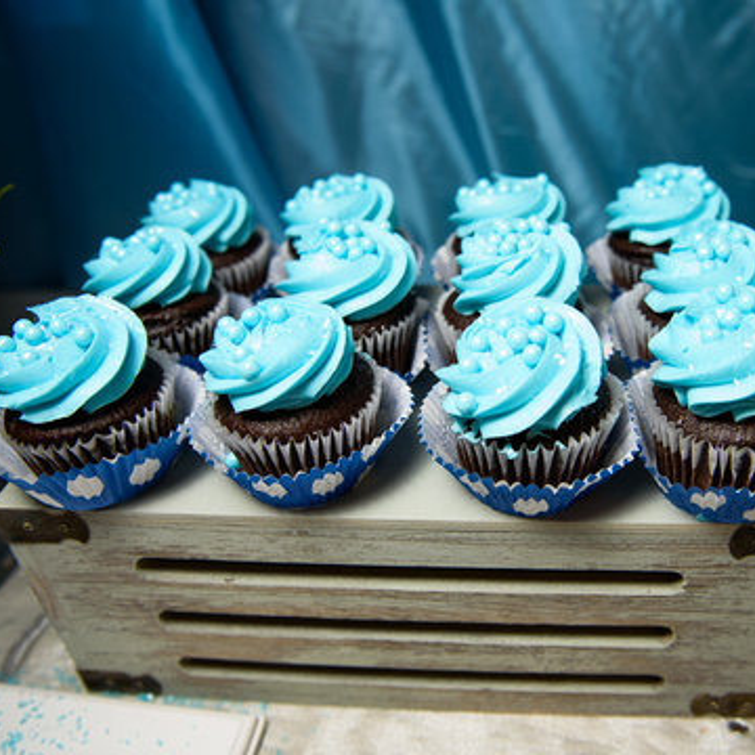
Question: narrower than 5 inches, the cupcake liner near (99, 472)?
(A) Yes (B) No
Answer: (A)

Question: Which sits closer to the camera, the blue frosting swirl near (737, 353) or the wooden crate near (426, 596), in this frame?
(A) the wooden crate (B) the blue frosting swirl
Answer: (B)

